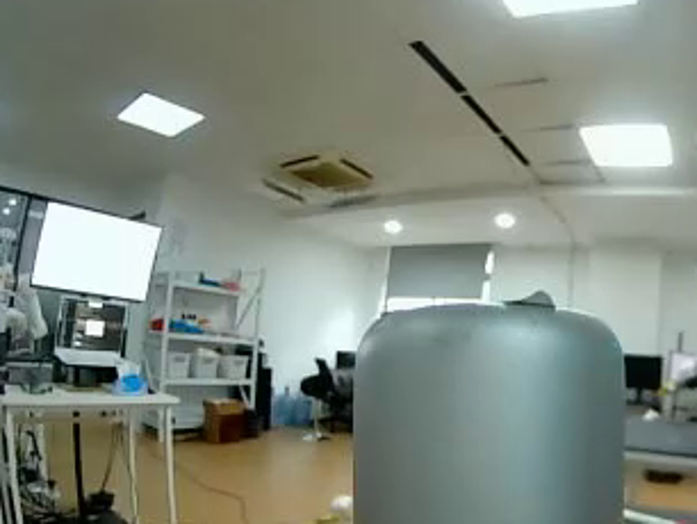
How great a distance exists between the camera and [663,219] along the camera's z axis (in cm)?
385.6

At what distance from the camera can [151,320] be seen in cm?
455.0

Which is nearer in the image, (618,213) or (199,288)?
(618,213)

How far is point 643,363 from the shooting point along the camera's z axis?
12.732ft

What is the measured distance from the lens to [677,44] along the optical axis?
1.85 meters

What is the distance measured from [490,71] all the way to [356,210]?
2853 mm

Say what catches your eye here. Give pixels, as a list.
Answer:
- probe (486, 468)

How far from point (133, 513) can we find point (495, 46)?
3.00m

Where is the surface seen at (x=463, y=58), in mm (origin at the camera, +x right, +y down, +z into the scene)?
(566, -1171, 2518)

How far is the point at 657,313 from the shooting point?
4158mm

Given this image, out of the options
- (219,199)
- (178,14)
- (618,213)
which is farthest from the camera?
(219,199)

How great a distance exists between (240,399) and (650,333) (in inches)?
172.89

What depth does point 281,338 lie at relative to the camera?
5.56m

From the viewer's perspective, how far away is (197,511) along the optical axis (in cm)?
245.9

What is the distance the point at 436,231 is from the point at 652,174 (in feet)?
8.62

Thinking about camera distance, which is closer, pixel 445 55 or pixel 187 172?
pixel 445 55

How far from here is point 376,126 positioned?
11.546 ft

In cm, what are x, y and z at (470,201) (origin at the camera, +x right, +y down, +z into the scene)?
(113.7, -59.0, 450.0)
